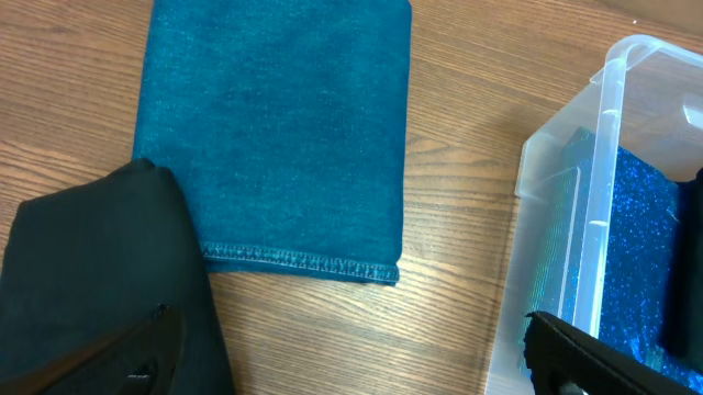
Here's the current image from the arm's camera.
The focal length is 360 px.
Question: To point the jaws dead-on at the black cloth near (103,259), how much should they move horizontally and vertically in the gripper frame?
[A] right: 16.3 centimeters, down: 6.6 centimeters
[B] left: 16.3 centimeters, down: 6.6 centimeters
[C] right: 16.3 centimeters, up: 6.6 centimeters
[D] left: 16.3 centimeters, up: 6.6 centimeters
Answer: [B]

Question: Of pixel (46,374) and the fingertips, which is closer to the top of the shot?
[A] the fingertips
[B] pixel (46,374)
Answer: [A]

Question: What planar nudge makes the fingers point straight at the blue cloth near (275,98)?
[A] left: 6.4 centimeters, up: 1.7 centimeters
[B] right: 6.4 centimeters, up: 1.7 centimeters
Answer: [A]

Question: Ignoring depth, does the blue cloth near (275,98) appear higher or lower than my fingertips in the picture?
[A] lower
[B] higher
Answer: [B]

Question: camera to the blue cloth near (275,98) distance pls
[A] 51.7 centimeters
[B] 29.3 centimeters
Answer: [B]

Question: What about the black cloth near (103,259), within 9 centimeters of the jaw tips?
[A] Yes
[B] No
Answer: [B]

